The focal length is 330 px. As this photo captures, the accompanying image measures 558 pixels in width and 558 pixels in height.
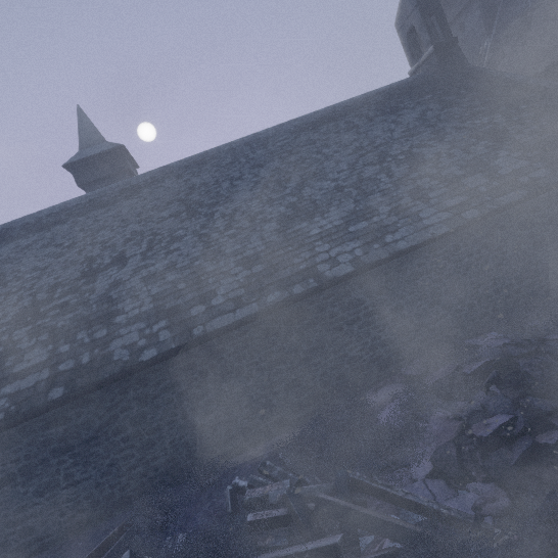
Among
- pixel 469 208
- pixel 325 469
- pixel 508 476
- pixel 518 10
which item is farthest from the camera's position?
pixel 518 10

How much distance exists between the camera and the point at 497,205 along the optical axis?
332 inches

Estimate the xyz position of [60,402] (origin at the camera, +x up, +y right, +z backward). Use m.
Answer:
(-2.57, -4.56, -6.78)

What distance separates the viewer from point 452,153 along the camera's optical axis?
34.0 feet

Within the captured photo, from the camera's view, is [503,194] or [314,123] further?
[314,123]

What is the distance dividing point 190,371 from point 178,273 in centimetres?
273

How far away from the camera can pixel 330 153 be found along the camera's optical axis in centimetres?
1163

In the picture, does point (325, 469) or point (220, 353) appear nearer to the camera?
point (325, 469)

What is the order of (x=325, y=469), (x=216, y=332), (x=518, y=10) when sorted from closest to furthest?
(x=325, y=469) → (x=216, y=332) → (x=518, y=10)

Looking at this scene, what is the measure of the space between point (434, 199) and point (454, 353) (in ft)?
13.7

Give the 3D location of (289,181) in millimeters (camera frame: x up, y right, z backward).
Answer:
(3266, 344, -10879)

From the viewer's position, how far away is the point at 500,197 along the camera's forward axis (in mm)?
8631

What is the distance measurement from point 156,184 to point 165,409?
8962 millimetres

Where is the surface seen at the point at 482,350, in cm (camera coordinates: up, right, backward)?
(-151, 435, -711)

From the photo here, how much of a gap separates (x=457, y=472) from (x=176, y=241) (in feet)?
27.8

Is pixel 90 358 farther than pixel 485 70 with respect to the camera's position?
No

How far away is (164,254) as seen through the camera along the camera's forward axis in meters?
9.42

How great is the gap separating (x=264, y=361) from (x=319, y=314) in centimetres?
171

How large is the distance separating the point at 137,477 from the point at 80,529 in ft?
5.09

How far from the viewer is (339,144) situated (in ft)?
39.3

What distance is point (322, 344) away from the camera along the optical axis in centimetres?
787

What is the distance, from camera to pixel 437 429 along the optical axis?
5434 millimetres

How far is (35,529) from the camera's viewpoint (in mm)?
6899
